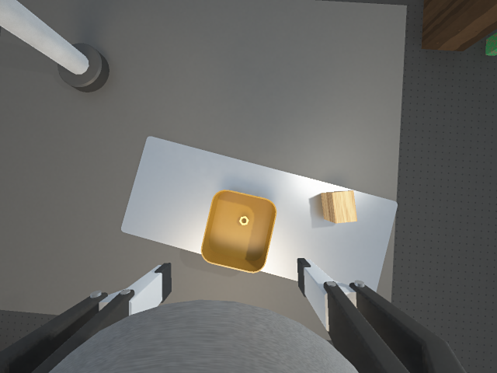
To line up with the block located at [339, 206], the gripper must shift right.
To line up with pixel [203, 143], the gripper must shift left.
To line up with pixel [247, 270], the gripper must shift right.
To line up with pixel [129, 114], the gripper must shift left.
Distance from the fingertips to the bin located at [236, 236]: 23.3 centimetres.
